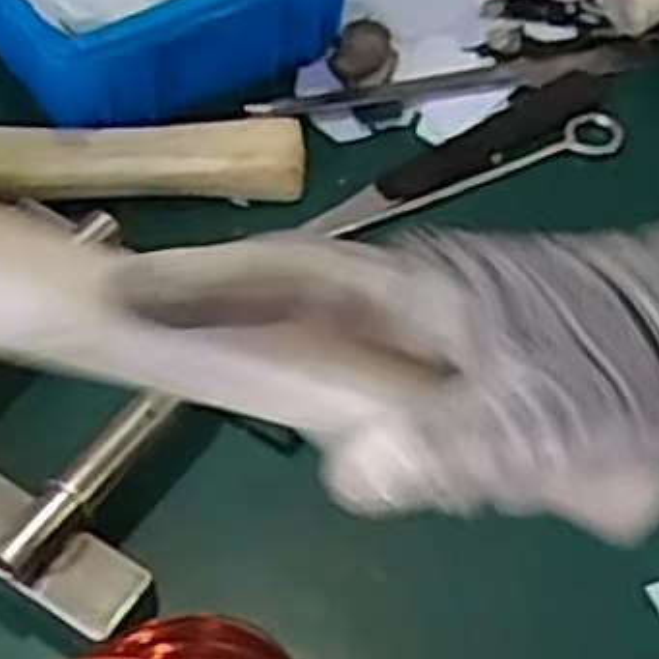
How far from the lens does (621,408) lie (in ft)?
0.93

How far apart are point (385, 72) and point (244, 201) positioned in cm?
13.2

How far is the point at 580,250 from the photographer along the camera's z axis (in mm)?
317

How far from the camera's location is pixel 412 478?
276 millimetres

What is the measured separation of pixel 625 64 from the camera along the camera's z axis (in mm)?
772

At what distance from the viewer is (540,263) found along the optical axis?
30.8cm

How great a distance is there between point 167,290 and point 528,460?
0.09m

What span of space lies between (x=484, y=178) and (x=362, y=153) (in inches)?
2.72

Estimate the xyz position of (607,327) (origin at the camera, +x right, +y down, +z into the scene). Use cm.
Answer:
(6.4, 0.0, 29.4)

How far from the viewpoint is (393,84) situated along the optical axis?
2.433 feet

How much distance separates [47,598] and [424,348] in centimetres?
27.9

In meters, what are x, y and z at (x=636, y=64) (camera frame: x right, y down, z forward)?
(0.181, -0.156, 0.770)

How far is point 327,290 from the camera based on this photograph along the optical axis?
276 millimetres

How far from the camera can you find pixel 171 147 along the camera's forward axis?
665 mm

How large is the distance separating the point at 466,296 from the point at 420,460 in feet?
0.13

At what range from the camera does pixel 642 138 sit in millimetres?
728

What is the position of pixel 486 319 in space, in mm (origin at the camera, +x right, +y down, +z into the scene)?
(35, -2, 288)
